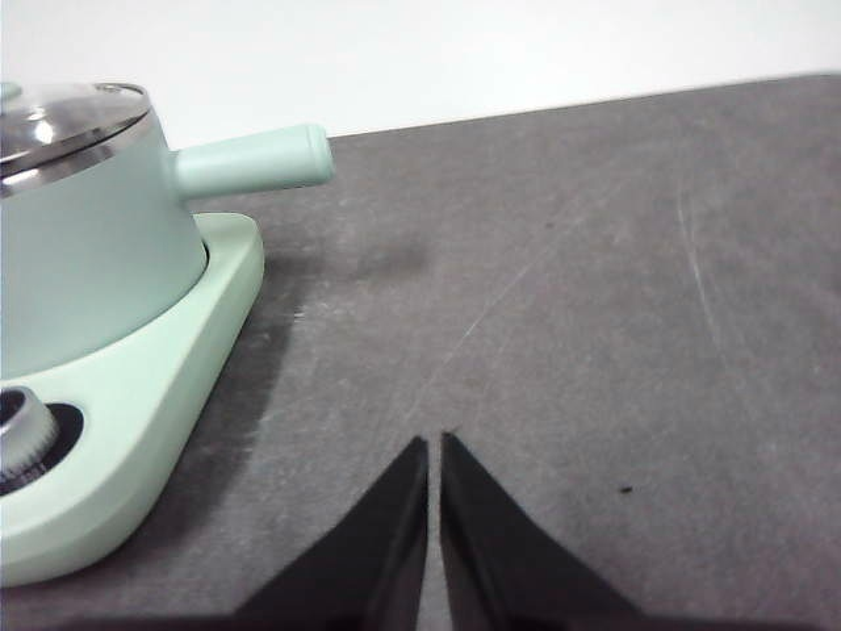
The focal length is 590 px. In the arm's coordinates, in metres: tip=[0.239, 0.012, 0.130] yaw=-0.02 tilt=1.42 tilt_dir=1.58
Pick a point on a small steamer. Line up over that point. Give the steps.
Small steamer: at (92, 249)
Going straight down, the gripper lands: below the picture
Gap right in the picture: about -0.155 m
Gap up in the picture: about 0.155 m
Picture right, in the arm's axes = (cos(yaw), sin(yaw)) = (cos(-0.02), sin(-0.02)) = (1.000, -0.020)
Picture up, in the arm's axes = (-sin(yaw), cos(yaw)) = (0.020, 1.000)
Move = gap right * picture right + gap up * picture up = -0.155 * (1.000, -0.020) + 0.155 * (0.020, 1.000) = (-0.152, 0.158) m
Goal = tip + move = (0.239, 0.012) + (-0.152, 0.158) = (0.087, 0.170) m
Length of the move = sqrt((-0.152)^2 + 0.158^2) = 0.219 m
Lined up before the move (within 0.02 m)? 0.219 >= 0.02, so no
